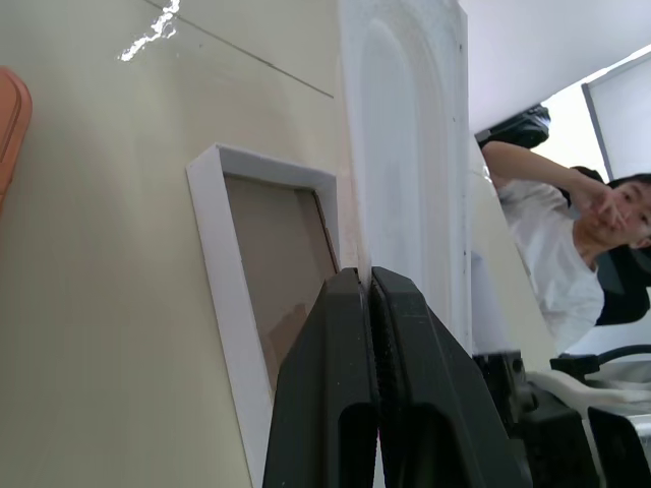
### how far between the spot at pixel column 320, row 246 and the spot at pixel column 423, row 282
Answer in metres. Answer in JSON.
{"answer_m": 0.090}

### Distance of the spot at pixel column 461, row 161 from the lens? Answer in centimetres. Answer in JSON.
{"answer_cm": 16.9}

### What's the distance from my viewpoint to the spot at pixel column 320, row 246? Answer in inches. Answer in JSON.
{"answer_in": 9.1}

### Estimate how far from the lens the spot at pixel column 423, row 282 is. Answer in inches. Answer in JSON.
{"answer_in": 6.0}

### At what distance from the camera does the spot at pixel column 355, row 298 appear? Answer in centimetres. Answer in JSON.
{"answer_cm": 7.7}

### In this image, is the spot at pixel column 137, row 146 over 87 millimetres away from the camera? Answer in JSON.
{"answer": true}

